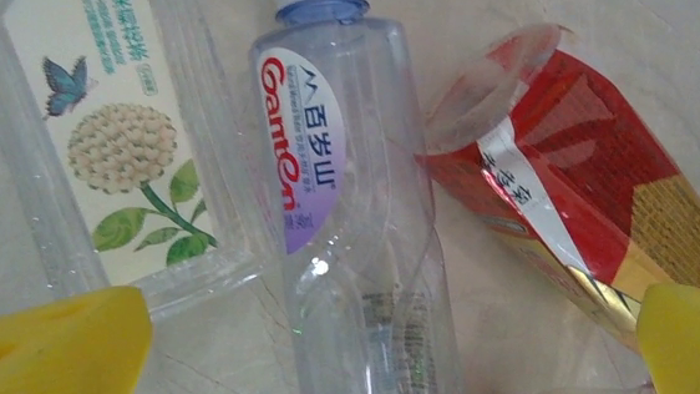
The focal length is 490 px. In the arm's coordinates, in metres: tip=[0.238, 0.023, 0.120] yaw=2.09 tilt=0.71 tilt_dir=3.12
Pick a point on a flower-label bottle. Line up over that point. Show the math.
Flower-label bottle: at (110, 112)
Where the gripper would land: (310, 267)
Error right in the image ≈ -0.055 m
Error up in the image ≈ 0.043 m
Image right, in the arm's axes = (cos(yaw), sin(yaw)) = (cos(2.09), sin(2.09)) = (-0.496, 0.868)
Image up, in the arm's axes = (-sin(yaw), cos(yaw)) = (-0.868, -0.496)
Move = error right · image right + error up · image up = -0.055 · (-0.496, 0.868) + 0.043 · (-0.868, -0.496) = (-0.010, -0.069) m
Target = tip + move = (0.238, 0.023) + (-0.010, -0.069) = (0.228, -0.046) m
Distance to move = √((-0.010)² + (-0.069)²) = 0.070 m
Lined up before moving (within 0.02 m)? 0.070 ≥ 0.02, so no
